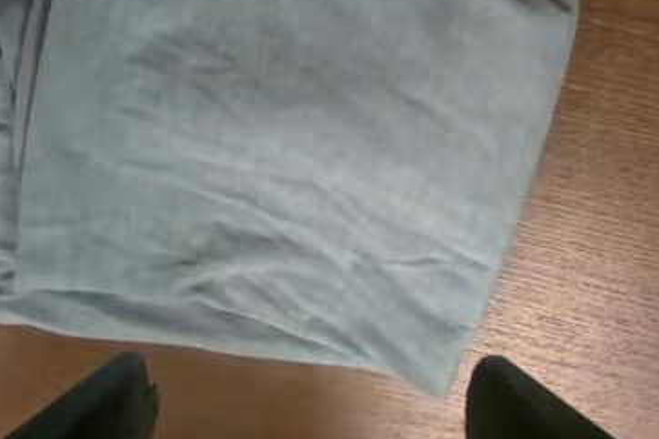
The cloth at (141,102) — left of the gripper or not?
yes
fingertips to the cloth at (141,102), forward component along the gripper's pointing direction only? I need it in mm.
130 millimetres
